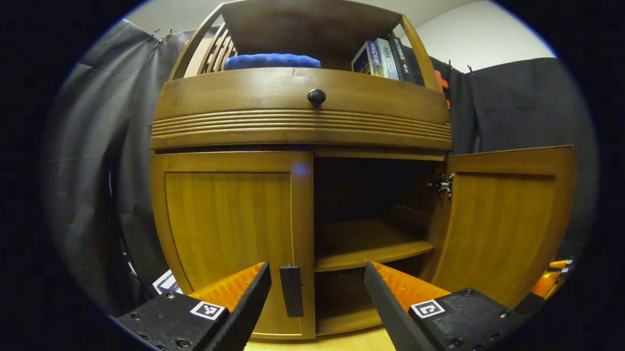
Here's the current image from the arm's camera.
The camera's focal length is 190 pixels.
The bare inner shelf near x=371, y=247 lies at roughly 34.8 centimetres from the camera.
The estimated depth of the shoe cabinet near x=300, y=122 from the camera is 24.8 centimetres.
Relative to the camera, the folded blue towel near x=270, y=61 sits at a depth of 26.6 centimetres.
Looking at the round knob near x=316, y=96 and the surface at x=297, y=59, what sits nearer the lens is the round knob near x=316, y=96.
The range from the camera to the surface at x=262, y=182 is 25.5 centimetres.
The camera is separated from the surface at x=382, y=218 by 55.1 centimetres.
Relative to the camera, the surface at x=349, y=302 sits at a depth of 44.7 centimetres.
